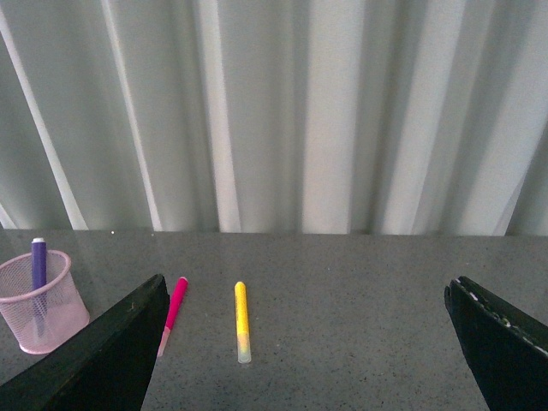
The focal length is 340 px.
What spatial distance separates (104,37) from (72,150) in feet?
0.647

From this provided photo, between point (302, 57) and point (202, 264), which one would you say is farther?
point (202, 264)

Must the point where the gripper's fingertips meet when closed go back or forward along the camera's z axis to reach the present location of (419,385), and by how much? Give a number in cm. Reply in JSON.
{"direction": "forward", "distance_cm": 27.6}

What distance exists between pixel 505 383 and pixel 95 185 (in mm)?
696

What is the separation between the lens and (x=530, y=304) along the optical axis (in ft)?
1.600

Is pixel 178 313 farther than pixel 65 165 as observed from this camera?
No

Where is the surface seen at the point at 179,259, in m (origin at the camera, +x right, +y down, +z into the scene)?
(-0.164, 0.087, 0.589)

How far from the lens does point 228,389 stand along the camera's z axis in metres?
0.375

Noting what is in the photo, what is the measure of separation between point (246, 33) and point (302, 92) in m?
0.123

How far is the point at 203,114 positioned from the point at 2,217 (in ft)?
1.545

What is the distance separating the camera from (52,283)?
387 mm

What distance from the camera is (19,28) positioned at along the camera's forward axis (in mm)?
485

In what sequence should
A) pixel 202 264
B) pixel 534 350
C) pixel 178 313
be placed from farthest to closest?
pixel 202 264
pixel 178 313
pixel 534 350

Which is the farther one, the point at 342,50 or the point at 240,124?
the point at 240,124

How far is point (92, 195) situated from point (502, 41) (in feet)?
2.423

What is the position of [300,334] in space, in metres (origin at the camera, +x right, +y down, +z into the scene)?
(0.035, 0.162, 0.441)

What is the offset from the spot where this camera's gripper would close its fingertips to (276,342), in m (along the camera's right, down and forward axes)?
(-0.004, 0.145, 0.330)

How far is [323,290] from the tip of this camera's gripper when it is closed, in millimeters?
429

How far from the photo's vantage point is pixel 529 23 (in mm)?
479

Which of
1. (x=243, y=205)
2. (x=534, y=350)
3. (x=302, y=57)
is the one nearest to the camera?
(x=534, y=350)

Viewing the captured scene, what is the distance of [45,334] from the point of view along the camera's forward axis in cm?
40.6

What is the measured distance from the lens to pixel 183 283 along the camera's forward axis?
1.689ft

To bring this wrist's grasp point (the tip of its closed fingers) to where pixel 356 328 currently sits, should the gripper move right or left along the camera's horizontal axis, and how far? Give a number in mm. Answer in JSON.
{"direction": "right", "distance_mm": 101}

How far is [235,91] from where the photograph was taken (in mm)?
529

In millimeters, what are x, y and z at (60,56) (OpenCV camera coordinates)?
(-333, -240, 526)

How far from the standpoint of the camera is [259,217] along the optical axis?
65.8 centimetres

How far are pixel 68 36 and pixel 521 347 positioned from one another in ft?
2.154
